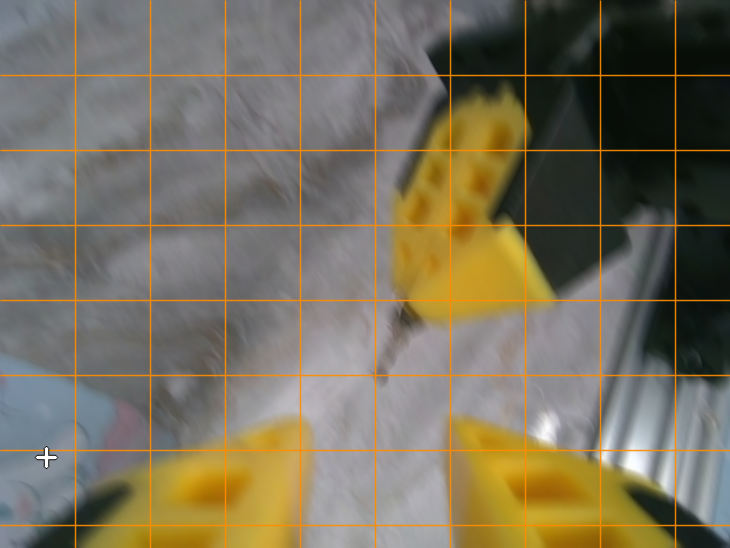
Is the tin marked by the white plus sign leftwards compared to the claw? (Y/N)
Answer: Y
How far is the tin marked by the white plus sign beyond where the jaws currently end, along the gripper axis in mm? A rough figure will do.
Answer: 101 mm
